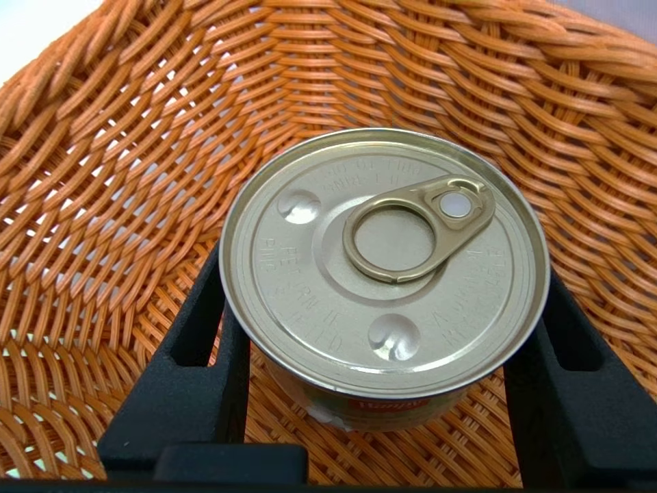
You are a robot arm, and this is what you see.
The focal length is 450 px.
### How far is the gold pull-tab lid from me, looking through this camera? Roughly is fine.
4 inches.

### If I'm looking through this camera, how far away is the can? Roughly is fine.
4 inches.

